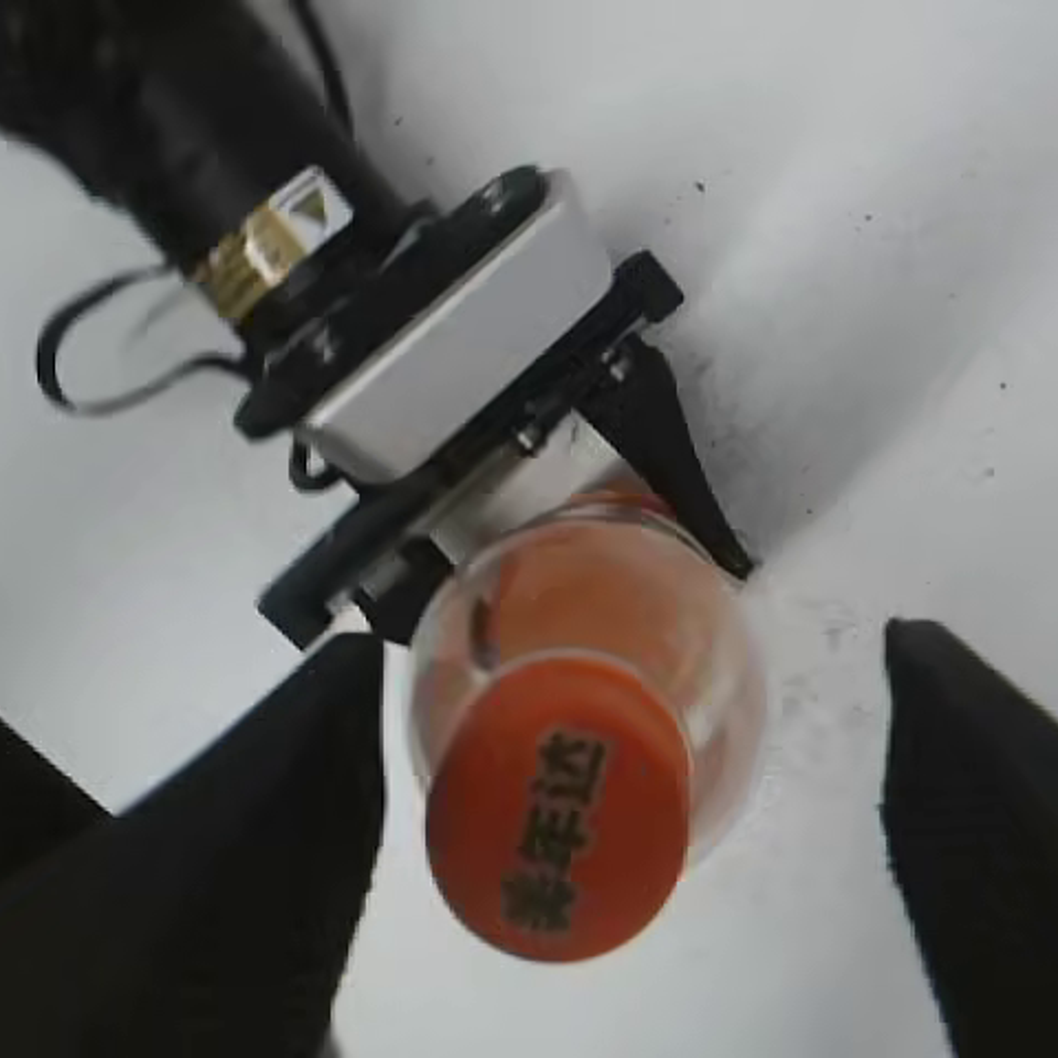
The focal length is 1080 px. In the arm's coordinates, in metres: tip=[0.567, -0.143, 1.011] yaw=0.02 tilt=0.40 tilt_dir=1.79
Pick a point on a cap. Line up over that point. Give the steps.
Cap: pixel (558, 814)
Going straight down, the gripper lands at: (636, 715)
Error right in the image ≈ -0.007 m
Error up in the image ≈ -0.008 m
Image right, in the arm's axes = (cos(yaw), sin(yaw)) = (cos(0.02), sin(0.02)) = (1.000, 0.020)
Image up, in the arm's axes = (-sin(yaw), cos(yaw)) = (-0.020, 1.000)
Move = error right × image right + error up × image up = -0.007 × (1.000, 0.020) + (-0.008) × (-0.020, 1.000) = (-0.007, -0.008) m
Target = tip + move = (0.567, -0.143) + (-0.007, -0.008) = (0.560, -0.151) m
Length of the move = √((-0.007)² + (-0.008)²) = 0.011 m
Lined up before the move (within 0.02 m)? 0.011 < 0.02, so yes
